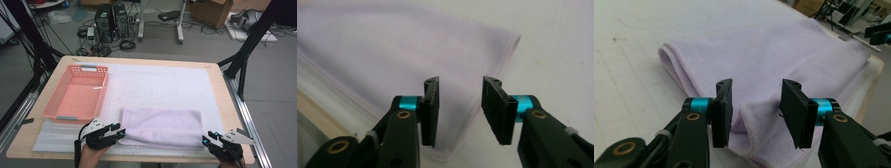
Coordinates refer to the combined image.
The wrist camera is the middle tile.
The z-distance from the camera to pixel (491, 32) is 24 centimeters.
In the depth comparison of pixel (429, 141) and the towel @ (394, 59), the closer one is pixel (429, 141).
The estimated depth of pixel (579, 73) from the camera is 19 centimeters.
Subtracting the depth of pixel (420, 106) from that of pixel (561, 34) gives 16 centimeters.
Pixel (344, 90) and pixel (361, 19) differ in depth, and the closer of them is pixel (344, 90).
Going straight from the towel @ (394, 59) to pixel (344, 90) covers 7 centimeters.
